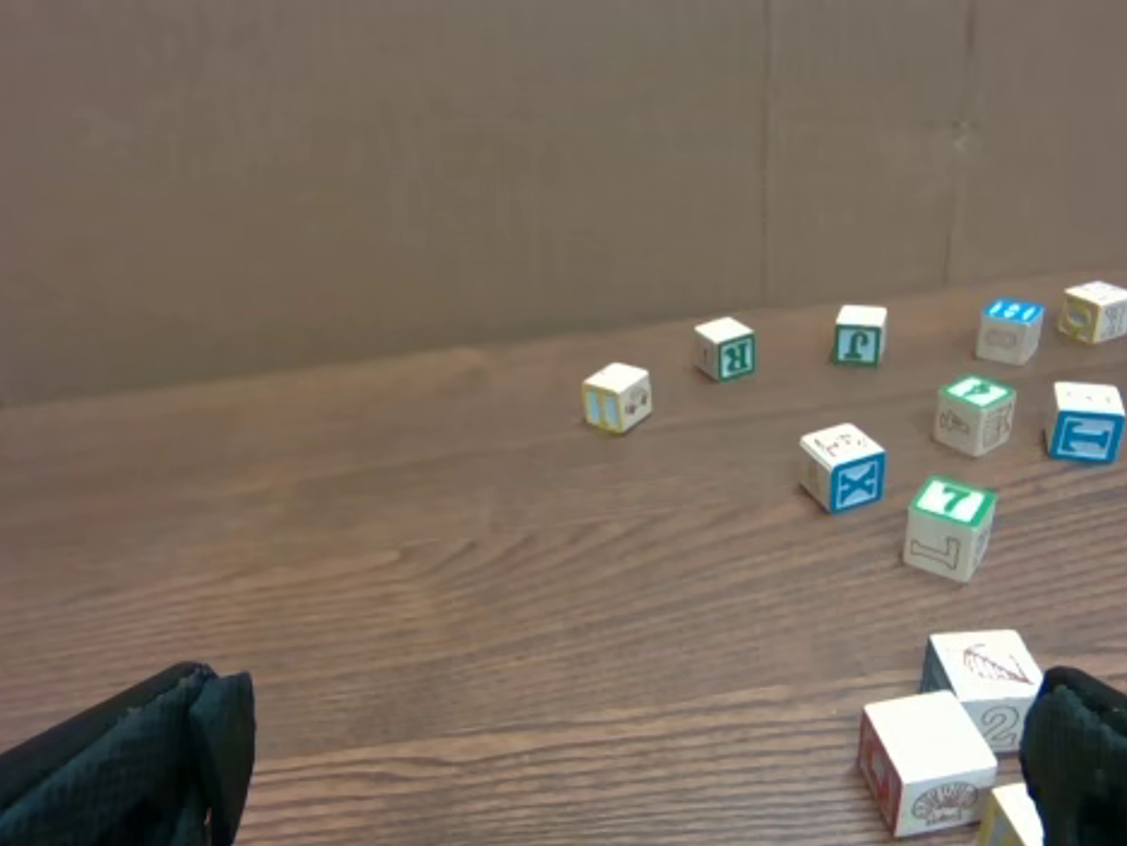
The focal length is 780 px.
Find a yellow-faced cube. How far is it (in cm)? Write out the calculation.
Pixel: (618, 395)
Endpoints: (617, 364), (617, 431)
Apparent size = 431 - 364 = 67 px
Physical size ≈ 4.1 cm
Distance from the camera = focal length × physical size / apparent size = 780 × 4.1 / 67 = 47.7 cm
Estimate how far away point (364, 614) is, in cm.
36.1
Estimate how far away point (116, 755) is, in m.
0.07
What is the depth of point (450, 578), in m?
0.38
